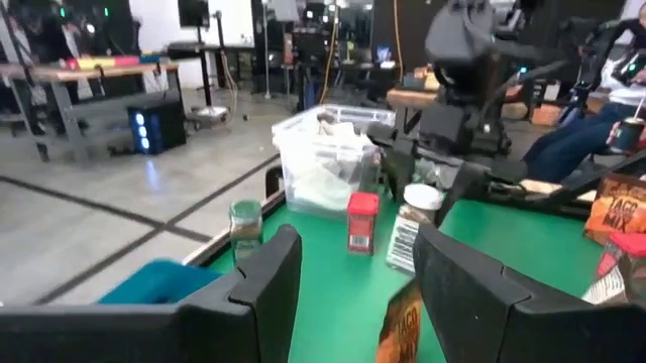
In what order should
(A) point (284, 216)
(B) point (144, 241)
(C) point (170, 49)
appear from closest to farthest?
(A) point (284, 216) < (B) point (144, 241) < (C) point (170, 49)

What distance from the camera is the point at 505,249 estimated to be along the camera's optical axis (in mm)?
564

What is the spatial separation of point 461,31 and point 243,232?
35.3cm

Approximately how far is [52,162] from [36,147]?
24.59 inches

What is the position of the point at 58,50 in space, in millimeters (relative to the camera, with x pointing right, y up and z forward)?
(-2682, 1344, 3235)

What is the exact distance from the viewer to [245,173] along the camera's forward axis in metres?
3.015

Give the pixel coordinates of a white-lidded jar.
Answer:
[413, 227]

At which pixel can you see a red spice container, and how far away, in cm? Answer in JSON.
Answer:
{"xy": [362, 221], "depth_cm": 52.5}

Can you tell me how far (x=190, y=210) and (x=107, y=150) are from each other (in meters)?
1.884

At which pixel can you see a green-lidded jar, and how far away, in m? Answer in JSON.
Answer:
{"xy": [244, 231], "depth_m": 0.451}

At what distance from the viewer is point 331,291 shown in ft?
1.537

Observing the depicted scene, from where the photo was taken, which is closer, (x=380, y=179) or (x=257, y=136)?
(x=380, y=179)

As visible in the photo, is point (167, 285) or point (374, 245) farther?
point (374, 245)

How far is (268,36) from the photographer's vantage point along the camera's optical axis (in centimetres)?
476.4

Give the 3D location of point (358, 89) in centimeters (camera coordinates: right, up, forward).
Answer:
(37.6, 110.8, 377.4)

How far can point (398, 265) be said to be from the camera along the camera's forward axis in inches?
16.11

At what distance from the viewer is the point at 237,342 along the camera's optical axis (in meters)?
0.051

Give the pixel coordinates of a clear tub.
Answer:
[328, 162]

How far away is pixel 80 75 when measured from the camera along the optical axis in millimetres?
2893

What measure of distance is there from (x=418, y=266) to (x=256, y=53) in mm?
5461

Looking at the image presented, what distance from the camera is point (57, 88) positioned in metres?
2.990
